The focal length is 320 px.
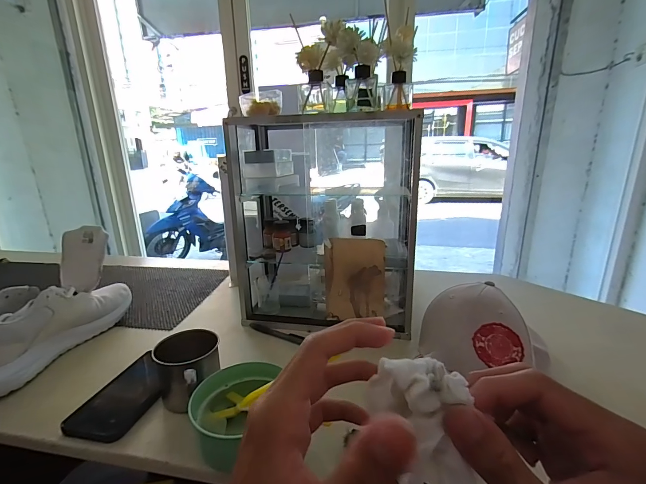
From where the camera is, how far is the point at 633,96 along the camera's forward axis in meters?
1.348

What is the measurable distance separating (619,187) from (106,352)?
1.939 meters

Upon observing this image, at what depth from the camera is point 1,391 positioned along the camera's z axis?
0.425 meters

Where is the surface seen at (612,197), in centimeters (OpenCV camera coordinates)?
(133.8, -20.4, 149.2)

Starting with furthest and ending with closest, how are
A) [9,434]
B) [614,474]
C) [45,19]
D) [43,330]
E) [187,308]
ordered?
[45,19]
[187,308]
[43,330]
[9,434]
[614,474]

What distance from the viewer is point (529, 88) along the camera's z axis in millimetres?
1667

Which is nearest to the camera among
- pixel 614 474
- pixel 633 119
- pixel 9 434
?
pixel 614 474

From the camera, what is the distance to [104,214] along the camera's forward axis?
234.0 cm

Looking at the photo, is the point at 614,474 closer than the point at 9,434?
Yes

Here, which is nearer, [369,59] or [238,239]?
[369,59]

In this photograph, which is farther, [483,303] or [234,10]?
[234,10]

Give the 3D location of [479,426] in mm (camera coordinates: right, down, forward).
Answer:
(77, 91, 158)

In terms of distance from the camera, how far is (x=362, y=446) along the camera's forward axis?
12.8 cm

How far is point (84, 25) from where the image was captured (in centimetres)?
159.0

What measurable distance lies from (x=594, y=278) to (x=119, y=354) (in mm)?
1957

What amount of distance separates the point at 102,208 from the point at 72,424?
2396 mm

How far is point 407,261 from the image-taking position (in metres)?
0.512

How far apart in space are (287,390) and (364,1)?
288.0cm

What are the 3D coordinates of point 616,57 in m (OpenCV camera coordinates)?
(1.383, -0.867, 1.517)

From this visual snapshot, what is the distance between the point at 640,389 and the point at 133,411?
0.632 m

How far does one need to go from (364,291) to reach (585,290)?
5.501ft

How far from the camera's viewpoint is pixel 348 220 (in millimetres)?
675

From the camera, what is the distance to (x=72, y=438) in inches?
14.21
